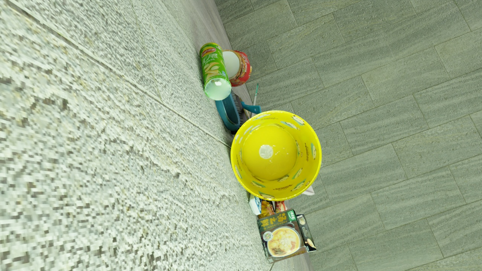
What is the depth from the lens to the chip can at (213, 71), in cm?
96.4
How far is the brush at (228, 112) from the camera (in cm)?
101.3
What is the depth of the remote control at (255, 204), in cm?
97.5
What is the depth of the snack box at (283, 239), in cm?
90.7
